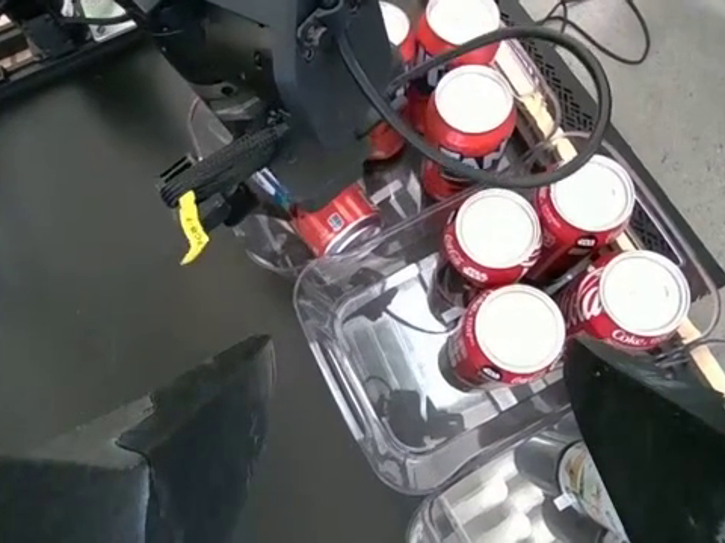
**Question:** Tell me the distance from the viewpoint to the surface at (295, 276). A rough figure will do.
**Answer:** 18 in

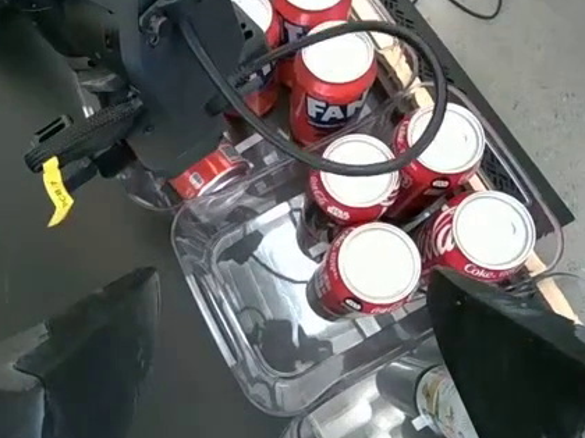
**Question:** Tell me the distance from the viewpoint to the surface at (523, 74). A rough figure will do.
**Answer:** 58 in

